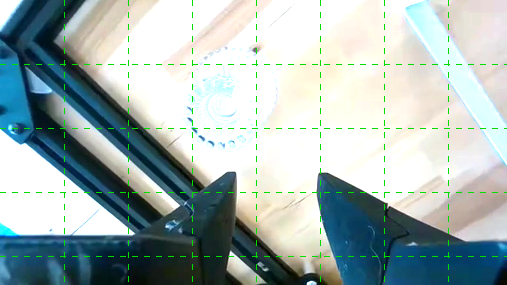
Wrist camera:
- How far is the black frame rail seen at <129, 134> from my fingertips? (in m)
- About 0.158 m.
